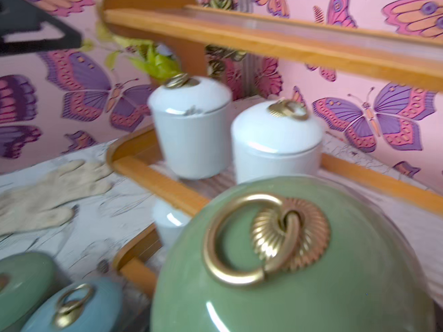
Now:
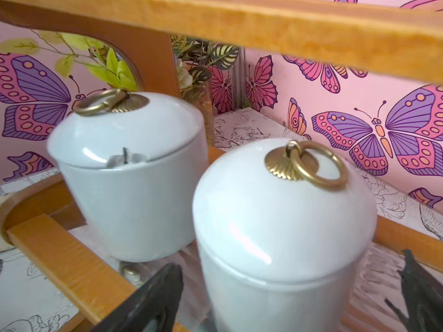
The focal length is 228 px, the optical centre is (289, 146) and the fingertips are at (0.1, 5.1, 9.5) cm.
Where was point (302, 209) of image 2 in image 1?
[286, 127]
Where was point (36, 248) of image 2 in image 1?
[133, 171]
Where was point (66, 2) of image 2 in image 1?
[171, 31]
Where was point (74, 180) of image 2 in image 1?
[163, 124]
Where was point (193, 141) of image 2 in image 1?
[226, 105]
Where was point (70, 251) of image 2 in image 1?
[152, 173]
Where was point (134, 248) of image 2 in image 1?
[192, 168]
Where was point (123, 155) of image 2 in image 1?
[192, 109]
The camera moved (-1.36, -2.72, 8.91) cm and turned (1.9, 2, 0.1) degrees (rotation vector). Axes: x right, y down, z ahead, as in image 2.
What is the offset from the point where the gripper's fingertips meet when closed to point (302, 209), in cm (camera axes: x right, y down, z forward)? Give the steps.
In image 1: (286, 127)
Lens distortion: small
With the camera's turn undone = (286, 127) rotated by (-1.9, -2, -0.1) degrees = (278, 135)
Disparity in y = 135 - 209 = -74 px
Pixels from centre = 135 - 146 = -11 px
Depth = (focal length × move down - pixels from centre × move ahead) / disparity = (228 × (-2.72) - (-11) × 8.91) / (-74) = (-620.16 - (-98.01)) / (-74) = -522.15 / (-74) = 7.1 cm
Right of the camera = (x - centre x) × depth / focal length = (302 - 289) × 7.1 / 228 = 0.4 cm
Down from the camera = (y - centre y) × depth / focal length = (209 - 146) × 7.1 / 228 = 2.0 cm
Offset = (right, down, depth) - fingertips = (0.4, 2.0, 7.1) - (0.1, 5.1, 9.5) = (0.3, -3.1, -2.4) cm
Would the fingertips close on that exact spot? no
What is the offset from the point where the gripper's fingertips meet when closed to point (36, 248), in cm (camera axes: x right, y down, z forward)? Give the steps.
In image 1: (133, 171)
Lens distortion: small
With the camera's turn undone = (133, 171) rotated by (-1.9, -2, -0.1) degrees = (120, 180)
Disparity in x = 120 - 36 = 84 px
Pixels from centre = 120 - 289 = -169 px
Depth = (focal length × move right - pixels from centre × move ahead) / disparity = (228 × (-1.36) - (-169) × 8.91) / 84 = (-310.08 - (-1505.79)) / 84 = 1195.71 / 84 = 14.2 cm
Right of the camera ≈ -15.8 cm
Down from the camera ≈ 6.0 cm
Offset = (right, down, depth) - fingertips = (-15.8, 6.0, 14.2) - (0.1, 5.1, 9.5) = (-15.9, 0.9, 4.7) cm
Would the fingertips close on that exact spot? no
